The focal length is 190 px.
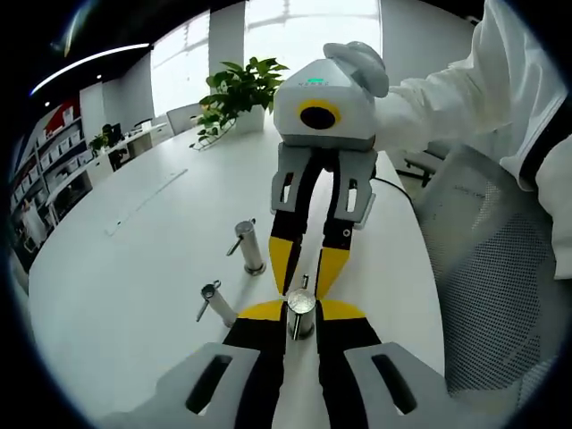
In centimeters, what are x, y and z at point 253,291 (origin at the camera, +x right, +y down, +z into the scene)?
(-4.9, 8.1, 19.3)

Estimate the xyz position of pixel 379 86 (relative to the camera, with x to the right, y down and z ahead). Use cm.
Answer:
(5.6, -9.1, 9.8)

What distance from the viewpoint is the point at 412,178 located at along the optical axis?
6.531ft

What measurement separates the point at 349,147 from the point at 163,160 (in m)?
0.733

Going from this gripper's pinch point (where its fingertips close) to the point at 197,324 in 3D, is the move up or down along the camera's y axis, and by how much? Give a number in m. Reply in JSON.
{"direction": "down", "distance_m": 0.054}

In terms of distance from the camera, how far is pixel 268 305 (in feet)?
0.331

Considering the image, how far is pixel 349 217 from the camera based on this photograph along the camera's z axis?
13.9cm

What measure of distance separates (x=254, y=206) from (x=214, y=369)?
28.3cm

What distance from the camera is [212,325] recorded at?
0.157 m

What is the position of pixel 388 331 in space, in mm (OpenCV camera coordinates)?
(92, 115, 151)

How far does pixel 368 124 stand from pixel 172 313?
0.262 metres

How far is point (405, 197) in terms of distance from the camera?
34.6cm

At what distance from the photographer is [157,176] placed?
45.3cm

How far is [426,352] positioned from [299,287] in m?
0.163

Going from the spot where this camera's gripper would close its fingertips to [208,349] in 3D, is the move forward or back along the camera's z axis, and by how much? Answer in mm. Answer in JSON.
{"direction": "back", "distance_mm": 63}

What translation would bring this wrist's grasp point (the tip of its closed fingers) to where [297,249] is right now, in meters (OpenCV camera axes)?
(-0.004, -0.032, 0.038)

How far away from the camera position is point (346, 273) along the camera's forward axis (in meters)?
0.212

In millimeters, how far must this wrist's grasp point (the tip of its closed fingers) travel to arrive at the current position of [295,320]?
17

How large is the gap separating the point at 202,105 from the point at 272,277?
793mm

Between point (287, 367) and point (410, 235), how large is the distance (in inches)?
9.87

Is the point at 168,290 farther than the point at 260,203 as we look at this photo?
No

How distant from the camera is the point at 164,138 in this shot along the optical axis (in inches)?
91.46

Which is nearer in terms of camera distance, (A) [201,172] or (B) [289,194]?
(B) [289,194]

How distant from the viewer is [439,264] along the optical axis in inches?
8.84

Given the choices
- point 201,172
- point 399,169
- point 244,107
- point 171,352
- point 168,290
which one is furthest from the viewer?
point 399,169

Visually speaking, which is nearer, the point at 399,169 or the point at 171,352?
the point at 171,352

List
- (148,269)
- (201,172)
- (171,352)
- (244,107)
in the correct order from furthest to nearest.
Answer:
(244,107), (201,172), (148,269), (171,352)
